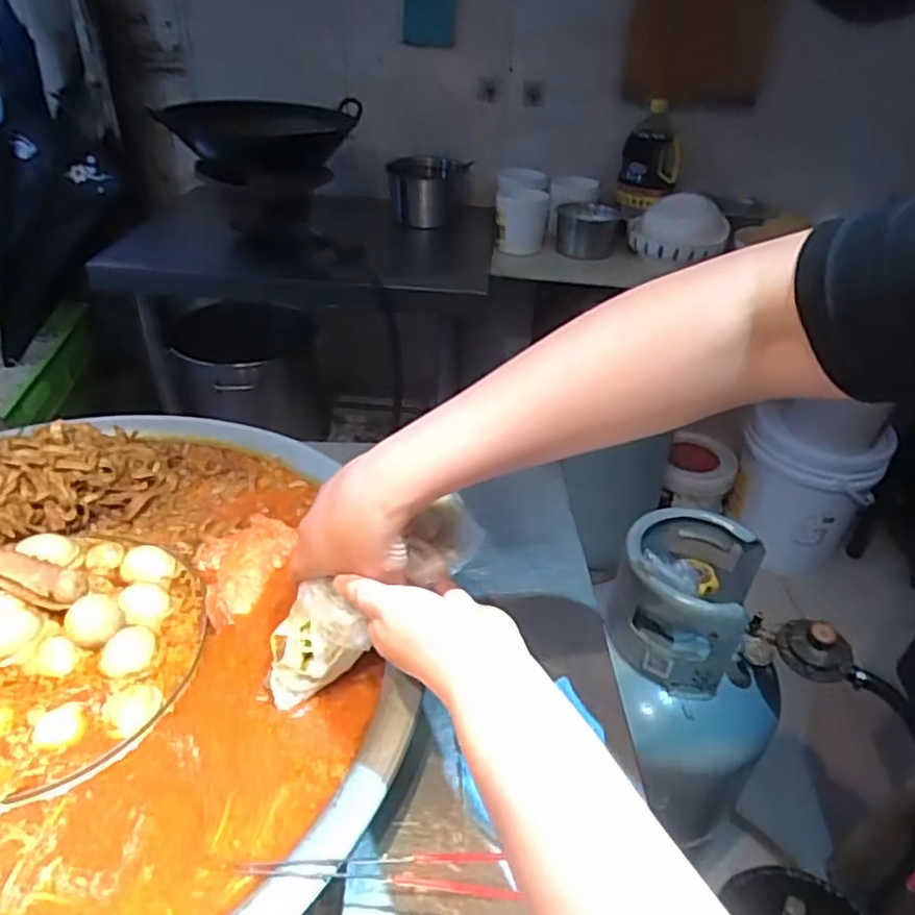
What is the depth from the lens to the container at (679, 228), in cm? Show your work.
Edges: (627, 228), (731, 228)
True size across the view ≈ 24.2 cm
Size in the image = 731 - 627 = 104 px
Focal length ≈ 680 px
Depth = focal length × true size / size in the image = 680 × 24.2 / 104 = 158.2 cm
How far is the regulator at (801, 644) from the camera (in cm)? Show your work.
Edges: (744, 643), (858, 667)
True size across the view ≈ 14.2 cm
Size in the image = √((858 - 744)² + (667 - 643)²) = 116 px
Depth = focal length × true size / size in the image = 680 × 14.2 / 116 = 83.2 cm
